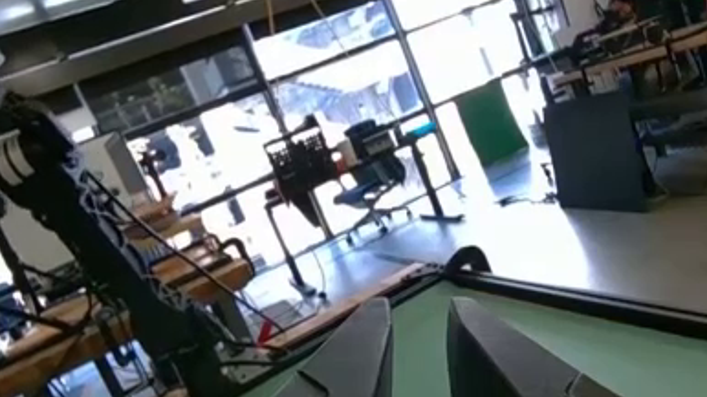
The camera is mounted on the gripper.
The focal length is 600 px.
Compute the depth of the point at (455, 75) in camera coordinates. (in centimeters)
410.7
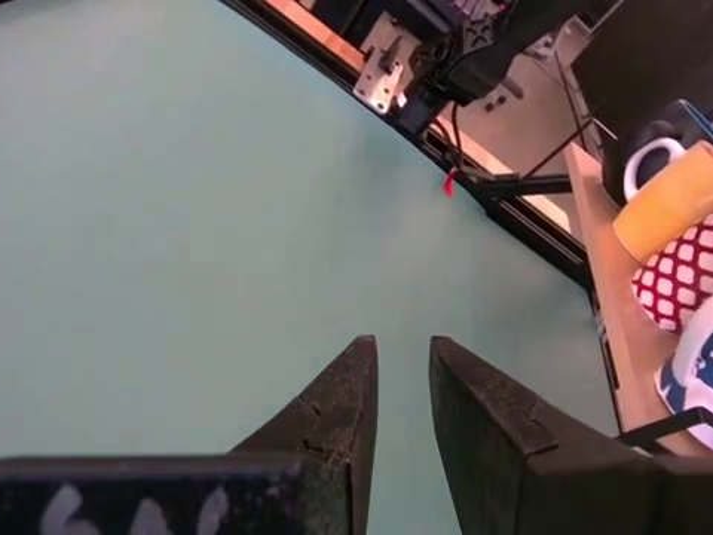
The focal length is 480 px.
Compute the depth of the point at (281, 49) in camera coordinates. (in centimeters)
60.4
